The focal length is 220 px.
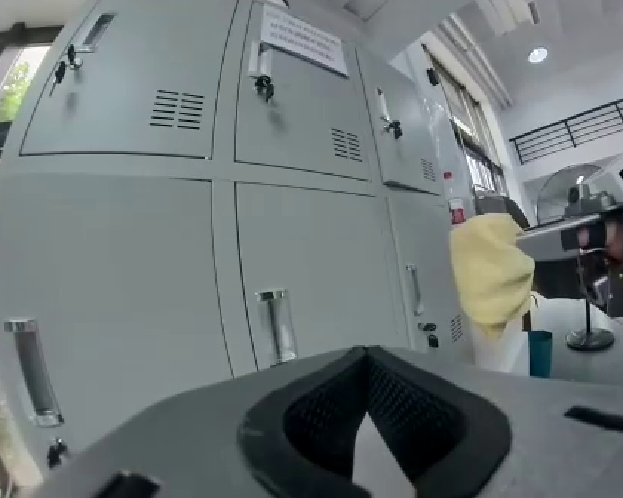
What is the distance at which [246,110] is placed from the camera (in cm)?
31.8

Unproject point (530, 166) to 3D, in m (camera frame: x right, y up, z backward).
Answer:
(5.270, 2.040, -3.662)

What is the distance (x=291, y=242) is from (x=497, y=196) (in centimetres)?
220.4

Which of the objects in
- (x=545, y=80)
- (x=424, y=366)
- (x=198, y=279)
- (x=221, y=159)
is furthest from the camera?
(x=545, y=80)

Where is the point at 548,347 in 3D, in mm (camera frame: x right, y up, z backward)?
(1356, -629, -817)

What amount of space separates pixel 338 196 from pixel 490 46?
598.6 cm

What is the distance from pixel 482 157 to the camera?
307.0 cm

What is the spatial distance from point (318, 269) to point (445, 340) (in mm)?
397

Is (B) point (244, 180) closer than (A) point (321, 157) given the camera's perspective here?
Yes

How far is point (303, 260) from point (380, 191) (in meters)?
0.227

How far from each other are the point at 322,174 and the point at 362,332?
27.9 centimetres

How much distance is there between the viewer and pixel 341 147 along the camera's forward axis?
402mm

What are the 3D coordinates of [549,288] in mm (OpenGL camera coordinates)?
(247, -47, -154)

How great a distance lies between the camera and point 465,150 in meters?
2.555

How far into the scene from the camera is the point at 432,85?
1.786 m

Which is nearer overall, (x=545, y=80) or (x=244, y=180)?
(x=244, y=180)

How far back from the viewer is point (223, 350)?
10.20 inches

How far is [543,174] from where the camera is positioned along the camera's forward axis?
3.376m

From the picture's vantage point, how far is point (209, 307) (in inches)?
10.25

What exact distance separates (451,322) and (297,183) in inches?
19.88

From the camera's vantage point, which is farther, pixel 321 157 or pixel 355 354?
pixel 321 157

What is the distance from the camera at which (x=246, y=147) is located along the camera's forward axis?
0.312 meters

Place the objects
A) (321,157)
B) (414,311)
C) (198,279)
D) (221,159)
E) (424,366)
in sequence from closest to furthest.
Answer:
(424,366), (198,279), (221,159), (321,157), (414,311)
